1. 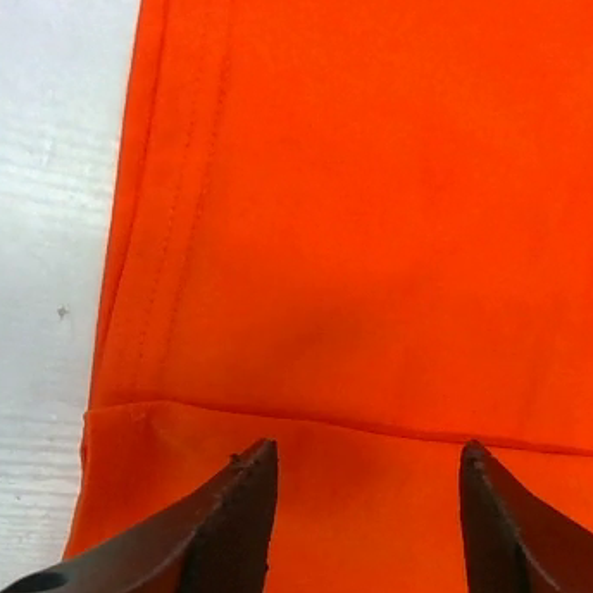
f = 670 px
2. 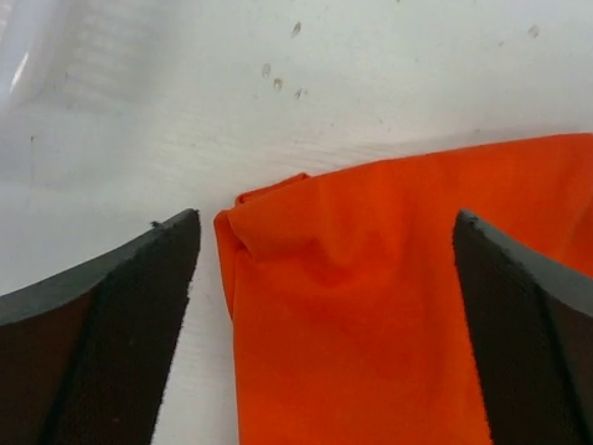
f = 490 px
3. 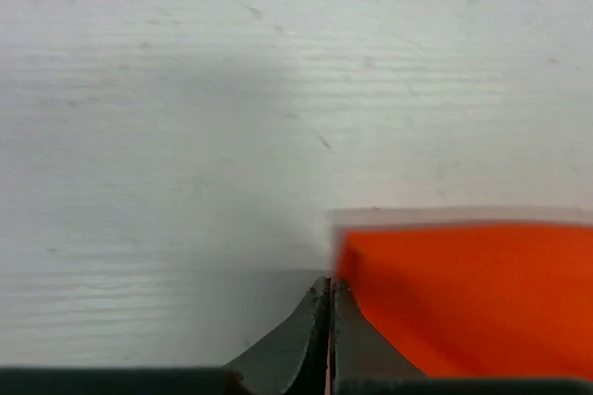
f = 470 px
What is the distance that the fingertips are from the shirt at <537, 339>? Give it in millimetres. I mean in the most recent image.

80 millimeters

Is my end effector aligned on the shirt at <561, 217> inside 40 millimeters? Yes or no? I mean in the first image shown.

No

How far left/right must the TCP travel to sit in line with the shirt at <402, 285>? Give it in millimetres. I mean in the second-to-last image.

39 millimeters to the right

